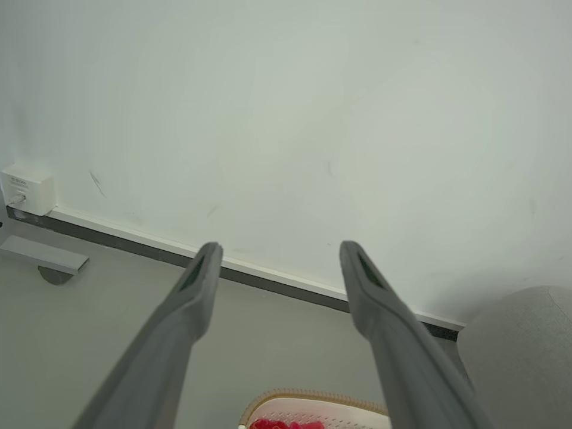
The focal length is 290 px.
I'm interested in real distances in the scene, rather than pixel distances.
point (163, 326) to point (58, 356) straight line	23.7 inches
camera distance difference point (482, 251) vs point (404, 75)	6.8 inches
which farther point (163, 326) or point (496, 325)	point (496, 325)
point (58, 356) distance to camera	18.9 inches
